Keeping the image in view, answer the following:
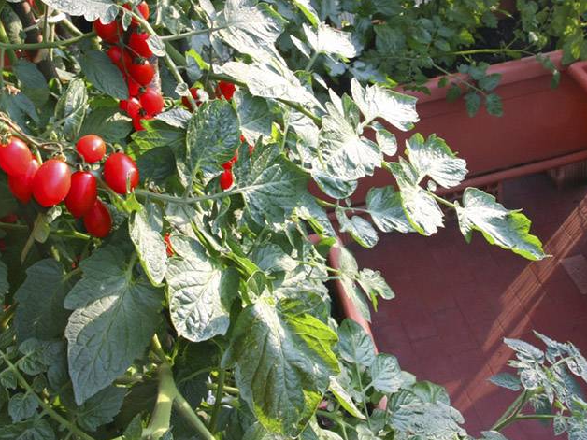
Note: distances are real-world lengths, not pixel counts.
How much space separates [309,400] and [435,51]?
1902mm

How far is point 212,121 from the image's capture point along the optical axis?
0.86m

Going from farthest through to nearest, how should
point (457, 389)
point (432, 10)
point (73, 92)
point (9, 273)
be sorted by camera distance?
point (432, 10) → point (457, 389) → point (9, 273) → point (73, 92)

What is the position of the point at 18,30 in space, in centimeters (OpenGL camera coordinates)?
(-33, 23, -114)

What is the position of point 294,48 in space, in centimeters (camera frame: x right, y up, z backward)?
(0, 39, -210)

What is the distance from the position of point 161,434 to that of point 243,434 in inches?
7.2

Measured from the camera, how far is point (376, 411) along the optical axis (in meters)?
1.21

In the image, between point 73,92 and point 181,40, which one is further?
point 181,40

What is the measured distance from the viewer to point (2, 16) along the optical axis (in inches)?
45.9

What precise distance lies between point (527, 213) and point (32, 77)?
2.07 meters

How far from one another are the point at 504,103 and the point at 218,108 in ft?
6.32

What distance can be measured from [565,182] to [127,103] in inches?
84.1

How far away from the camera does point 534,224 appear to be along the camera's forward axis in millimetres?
2767

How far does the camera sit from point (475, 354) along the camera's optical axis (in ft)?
7.75

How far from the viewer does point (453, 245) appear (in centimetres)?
275

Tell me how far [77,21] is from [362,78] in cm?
103

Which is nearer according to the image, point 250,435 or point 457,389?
point 250,435

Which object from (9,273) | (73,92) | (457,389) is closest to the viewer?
(73,92)

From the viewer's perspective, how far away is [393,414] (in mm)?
1199

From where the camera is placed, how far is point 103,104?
985mm

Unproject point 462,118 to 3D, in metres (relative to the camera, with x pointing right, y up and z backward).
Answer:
(0.49, 0.30, -2.66)

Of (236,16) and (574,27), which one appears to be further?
(574,27)

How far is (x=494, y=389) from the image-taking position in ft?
7.43
